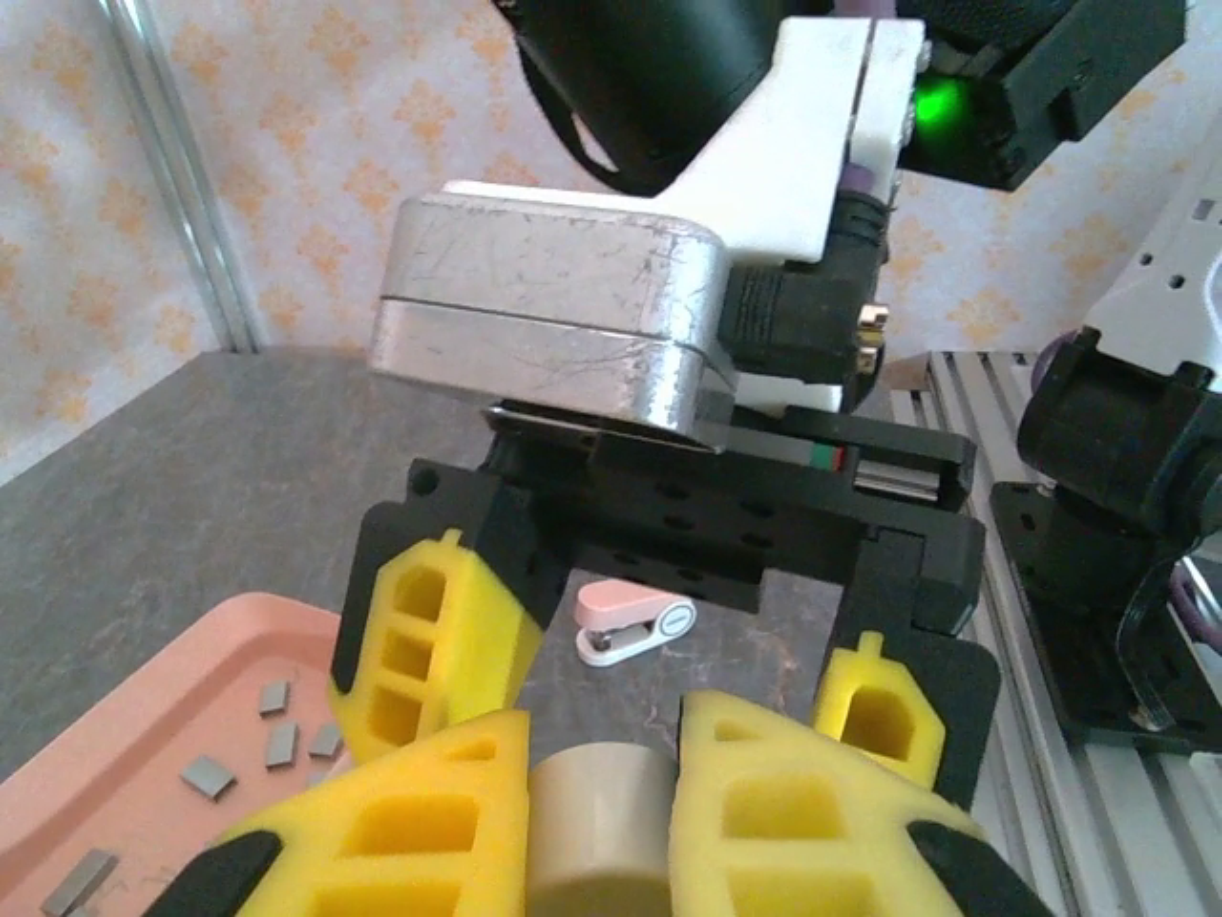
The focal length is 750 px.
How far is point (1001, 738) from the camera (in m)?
0.357
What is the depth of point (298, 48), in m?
0.658
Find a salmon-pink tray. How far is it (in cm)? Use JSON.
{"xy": [104, 788], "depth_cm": 35.4}
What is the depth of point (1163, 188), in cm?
57.0
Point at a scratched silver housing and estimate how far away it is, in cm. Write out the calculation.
Pixel: (575, 316)
Endpoints: (384, 287), (715, 336)
Apparent size = sqrt((715 - 384)^2 + (336 - 287)^2) = 335 px
Real size ≈ 4.1 cm
Distance from the camera = focal length * real size / apparent size = 750 * 4.1 / 335 = 9.2 cm
